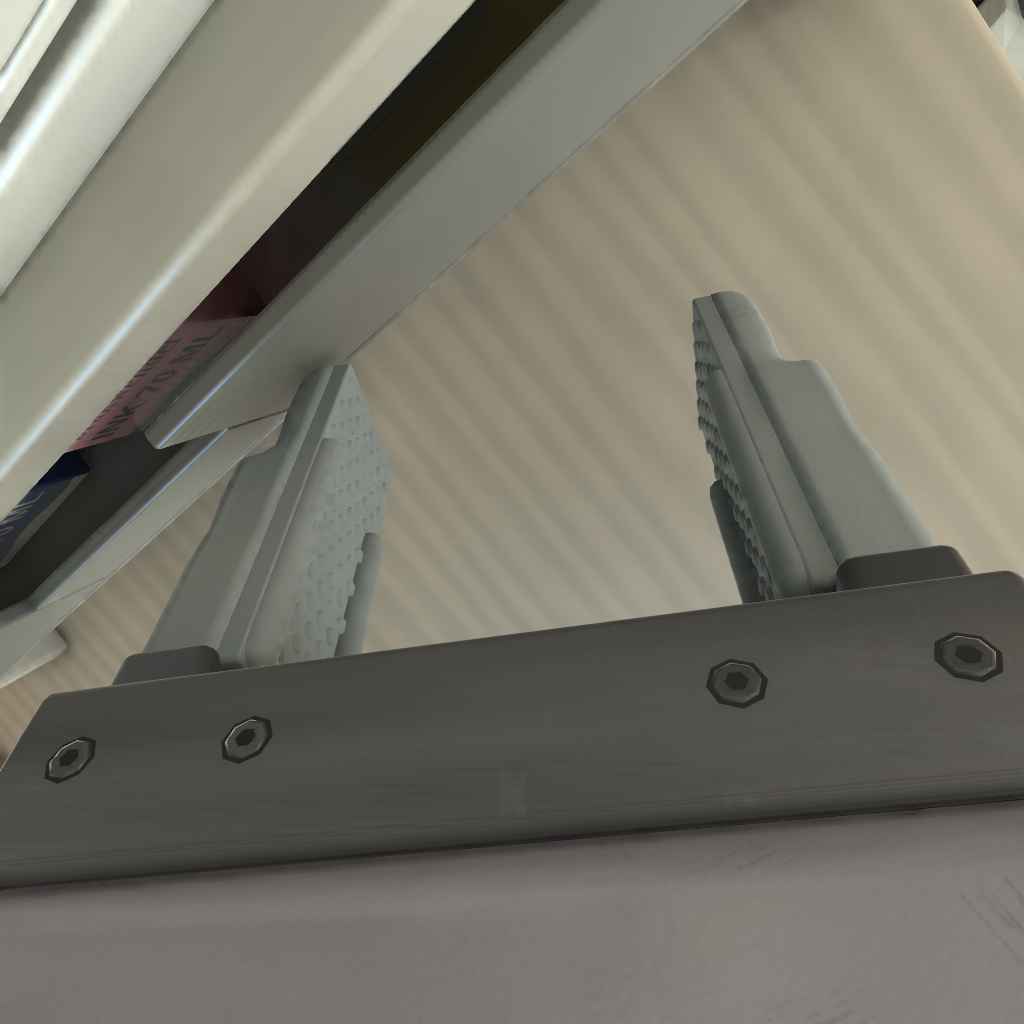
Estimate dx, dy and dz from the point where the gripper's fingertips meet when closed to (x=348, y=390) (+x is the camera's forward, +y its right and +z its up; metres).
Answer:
(-0.008, -0.035, -0.001)

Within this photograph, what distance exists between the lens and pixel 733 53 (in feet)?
0.602

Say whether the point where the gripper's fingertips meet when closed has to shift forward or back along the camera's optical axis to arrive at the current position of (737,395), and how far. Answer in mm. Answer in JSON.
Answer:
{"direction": "back", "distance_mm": 41}

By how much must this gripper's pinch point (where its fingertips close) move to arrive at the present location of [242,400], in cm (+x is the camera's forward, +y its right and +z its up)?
(-1.7, -5.3, -0.4)

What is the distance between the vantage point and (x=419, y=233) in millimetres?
116

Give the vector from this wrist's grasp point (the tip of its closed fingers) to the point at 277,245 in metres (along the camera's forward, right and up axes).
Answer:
(0.003, -0.053, 0.031)

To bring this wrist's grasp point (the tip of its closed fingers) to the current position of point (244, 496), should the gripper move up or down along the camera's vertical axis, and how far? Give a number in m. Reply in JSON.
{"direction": "down", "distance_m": 0.022}

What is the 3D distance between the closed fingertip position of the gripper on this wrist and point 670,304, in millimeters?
76

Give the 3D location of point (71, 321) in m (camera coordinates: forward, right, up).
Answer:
(0.100, -0.060, 0.026)

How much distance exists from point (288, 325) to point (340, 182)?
4.8cm

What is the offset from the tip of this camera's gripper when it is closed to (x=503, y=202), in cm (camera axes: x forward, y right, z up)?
(-2.1, -0.5, 3.0)

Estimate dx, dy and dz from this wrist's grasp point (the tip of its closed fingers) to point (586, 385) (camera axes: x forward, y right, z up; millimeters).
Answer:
(69, 19, 13)

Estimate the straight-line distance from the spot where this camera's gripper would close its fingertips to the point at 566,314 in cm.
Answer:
7.3

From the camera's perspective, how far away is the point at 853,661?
0.196 feet

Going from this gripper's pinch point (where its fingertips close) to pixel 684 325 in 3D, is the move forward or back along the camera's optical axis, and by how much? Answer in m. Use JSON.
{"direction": "forward", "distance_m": 0.055}

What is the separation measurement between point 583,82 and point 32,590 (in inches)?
7.85

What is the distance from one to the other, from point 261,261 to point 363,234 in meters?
0.063

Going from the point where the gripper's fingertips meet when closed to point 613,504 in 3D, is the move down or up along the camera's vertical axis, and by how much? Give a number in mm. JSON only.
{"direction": "down", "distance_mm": 22}

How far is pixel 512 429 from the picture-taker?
0.760 feet

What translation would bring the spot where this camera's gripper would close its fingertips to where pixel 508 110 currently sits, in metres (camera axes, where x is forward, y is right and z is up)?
(-0.055, -0.004, 0.028)
